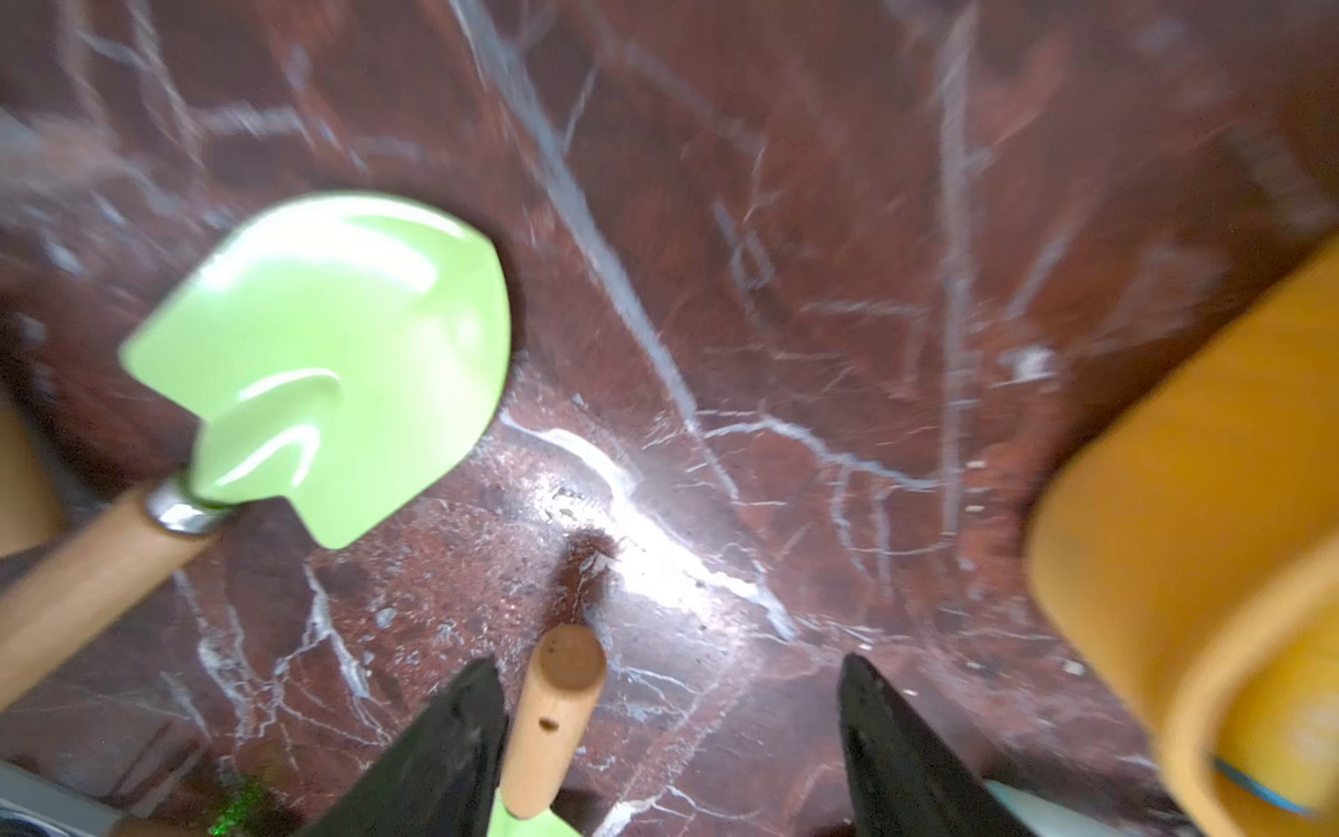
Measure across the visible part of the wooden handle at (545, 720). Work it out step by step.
Physical span ≈ 2.1 cm
Opposite edges: (516, 711), (584, 733)
Span in pixels = √((584 − 516)² + (733 − 711)²) = 71 px
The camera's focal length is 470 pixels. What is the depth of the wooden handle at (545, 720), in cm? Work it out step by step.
Distance from the camera = focal length × physical span / span in pixels = 470 × 2.1 / 71 = 13.9 cm
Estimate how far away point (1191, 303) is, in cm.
14.0
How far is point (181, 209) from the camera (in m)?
0.12
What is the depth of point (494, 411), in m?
0.14
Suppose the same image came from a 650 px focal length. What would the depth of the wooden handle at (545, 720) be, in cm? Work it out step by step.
Distance from the camera = focal length × physical span / span in pixels = 650 × 2.1 / 71 = 19.2 cm
